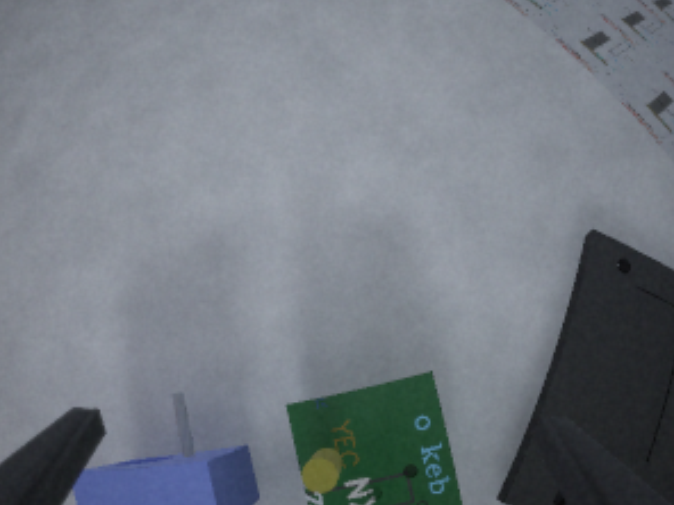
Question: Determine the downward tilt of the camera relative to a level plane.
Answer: ~71 degrees

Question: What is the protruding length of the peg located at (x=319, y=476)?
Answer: ~39 millimetres

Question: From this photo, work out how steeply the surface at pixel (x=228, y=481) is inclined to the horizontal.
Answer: ~90 degrees

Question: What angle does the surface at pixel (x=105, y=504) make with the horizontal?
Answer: ~0 degrees

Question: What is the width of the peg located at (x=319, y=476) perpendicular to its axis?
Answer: ~17 millimetres

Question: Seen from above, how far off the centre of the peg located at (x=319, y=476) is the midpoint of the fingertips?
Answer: ~29 millimetres

